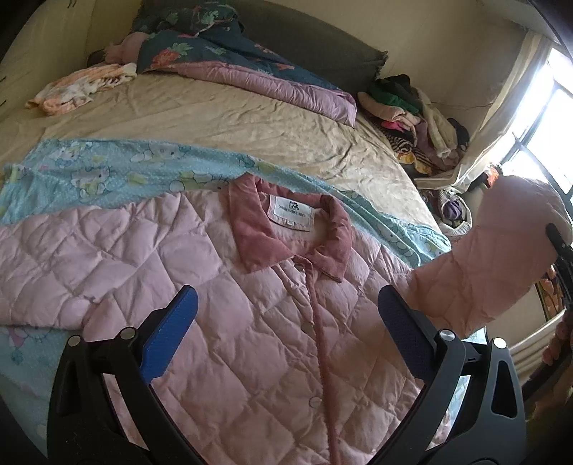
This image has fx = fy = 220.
**Question:** Looking at this photo, what's the depth of the spot at <298, 172>? Use a full sentence.
**Answer:** The depth at the spot at <298, 172> is 52.2 cm.

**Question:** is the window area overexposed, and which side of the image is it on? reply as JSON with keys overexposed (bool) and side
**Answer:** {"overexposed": true, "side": "right"}

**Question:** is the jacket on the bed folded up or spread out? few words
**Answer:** mostly spread out flat

**Question:** From where this photo was taken, how far away is the beige bed located at <232, 117>? Use a full sentence.
**Answer:** Looking through the camera, the beige bed located at <232, 117> is about 63.3 cm away.

**Question:** distance camera the spot at <148, 313>
Use a full sentence.
**Answer:** Along the camera's viewing axis, the spot at <148, 313> is 19.1 cm out.

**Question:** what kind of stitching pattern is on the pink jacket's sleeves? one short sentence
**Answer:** The sleeves have a diagonal quilted stitching pattern.

